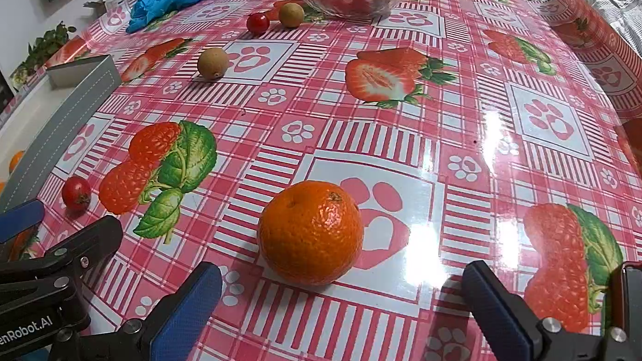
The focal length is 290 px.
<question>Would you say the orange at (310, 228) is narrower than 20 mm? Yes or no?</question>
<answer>no</answer>
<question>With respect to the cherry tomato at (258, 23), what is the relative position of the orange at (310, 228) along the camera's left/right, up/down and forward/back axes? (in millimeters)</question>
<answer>right by 67 mm, then down by 165 mm, then back by 141 mm</answer>
